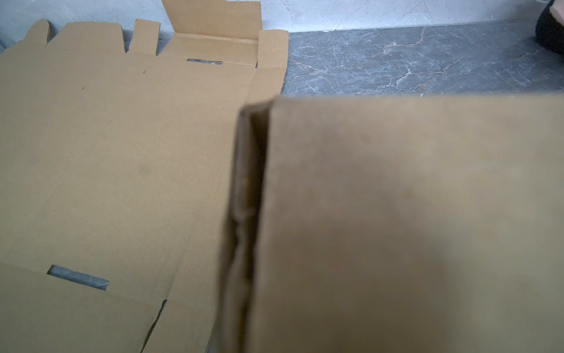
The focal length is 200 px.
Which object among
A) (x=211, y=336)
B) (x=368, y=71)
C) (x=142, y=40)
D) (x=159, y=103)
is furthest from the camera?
(x=142, y=40)

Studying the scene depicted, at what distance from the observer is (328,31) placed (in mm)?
324

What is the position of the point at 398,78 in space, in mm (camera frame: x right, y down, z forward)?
(159, -113, 269)

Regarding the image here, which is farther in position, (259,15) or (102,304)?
(259,15)

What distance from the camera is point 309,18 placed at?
1.129ft

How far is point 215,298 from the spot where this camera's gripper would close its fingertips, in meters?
0.088

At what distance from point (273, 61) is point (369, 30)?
17.8cm

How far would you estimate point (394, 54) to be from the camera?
29.5 centimetres

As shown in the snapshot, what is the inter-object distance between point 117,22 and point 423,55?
501mm

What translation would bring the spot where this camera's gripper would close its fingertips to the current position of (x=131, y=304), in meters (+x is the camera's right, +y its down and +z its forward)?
(-0.115, 0.048, 0.059)

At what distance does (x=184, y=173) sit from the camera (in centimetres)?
20.7

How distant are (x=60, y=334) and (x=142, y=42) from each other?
1.122ft

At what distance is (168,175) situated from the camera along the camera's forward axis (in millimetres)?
206

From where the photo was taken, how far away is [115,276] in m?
0.162

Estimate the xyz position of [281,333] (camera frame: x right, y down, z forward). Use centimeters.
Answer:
(0.0, 5.0, 6.4)

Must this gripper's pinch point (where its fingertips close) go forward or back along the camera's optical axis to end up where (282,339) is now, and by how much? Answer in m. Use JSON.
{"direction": "back", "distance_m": 0.032}

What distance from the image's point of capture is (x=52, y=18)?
33.3 cm

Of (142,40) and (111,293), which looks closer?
(111,293)

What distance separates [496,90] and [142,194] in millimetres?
437

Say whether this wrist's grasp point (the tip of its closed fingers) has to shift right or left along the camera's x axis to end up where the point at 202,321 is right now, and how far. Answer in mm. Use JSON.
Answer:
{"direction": "left", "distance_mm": 58}

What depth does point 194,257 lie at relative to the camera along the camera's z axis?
0.549ft

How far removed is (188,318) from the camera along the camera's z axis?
0.483 feet

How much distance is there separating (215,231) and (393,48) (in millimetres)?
344

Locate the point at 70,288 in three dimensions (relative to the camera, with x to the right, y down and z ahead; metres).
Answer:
(-0.171, 0.091, 0.159)

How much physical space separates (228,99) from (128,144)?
0.415 feet

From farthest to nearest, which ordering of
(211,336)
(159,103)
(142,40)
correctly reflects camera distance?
(142,40), (159,103), (211,336)

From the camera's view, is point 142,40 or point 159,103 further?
point 142,40
